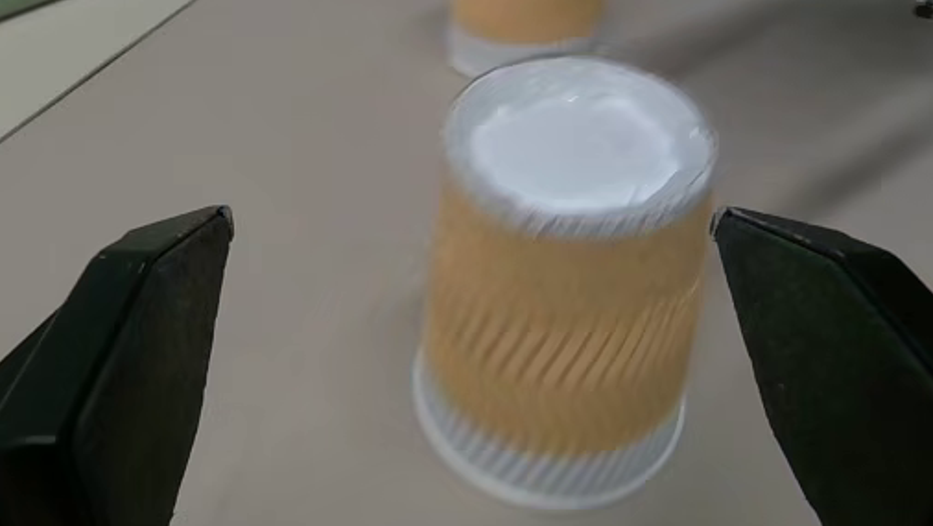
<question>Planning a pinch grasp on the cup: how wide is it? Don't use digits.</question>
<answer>Six centimetres.</answer>
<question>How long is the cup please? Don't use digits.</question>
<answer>Eleven centimetres.</answer>
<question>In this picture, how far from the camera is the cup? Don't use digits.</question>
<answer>Fifteen centimetres.</answer>
